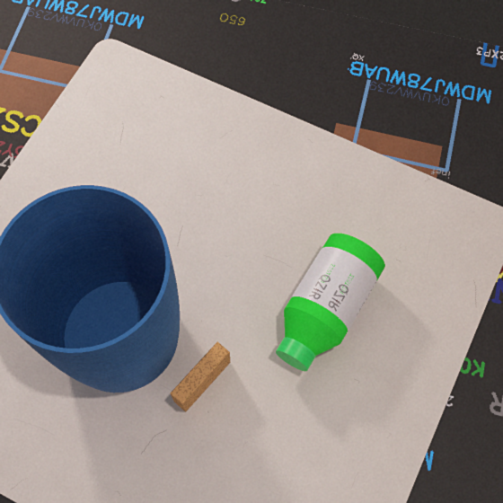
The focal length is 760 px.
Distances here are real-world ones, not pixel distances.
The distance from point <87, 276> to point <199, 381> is 13.3 cm.
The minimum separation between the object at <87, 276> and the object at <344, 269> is 8.0 cm.
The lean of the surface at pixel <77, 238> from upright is 2°.
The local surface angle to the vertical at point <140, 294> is 90°.
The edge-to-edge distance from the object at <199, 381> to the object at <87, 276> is 2.0 cm.
